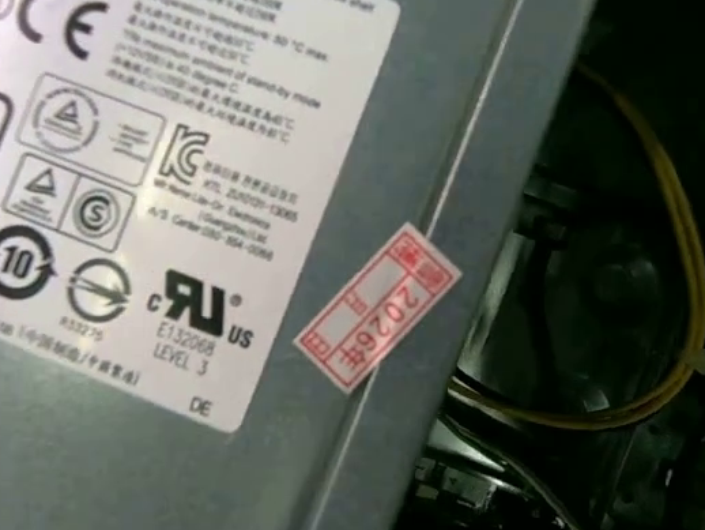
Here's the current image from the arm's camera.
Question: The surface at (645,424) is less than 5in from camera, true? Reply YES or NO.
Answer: NO

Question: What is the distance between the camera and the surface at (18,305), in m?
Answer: 0.048

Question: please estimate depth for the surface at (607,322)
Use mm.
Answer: 204

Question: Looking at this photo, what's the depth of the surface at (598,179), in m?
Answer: 0.187

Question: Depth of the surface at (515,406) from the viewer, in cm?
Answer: 15.4

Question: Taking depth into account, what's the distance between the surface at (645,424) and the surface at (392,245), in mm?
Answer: 188

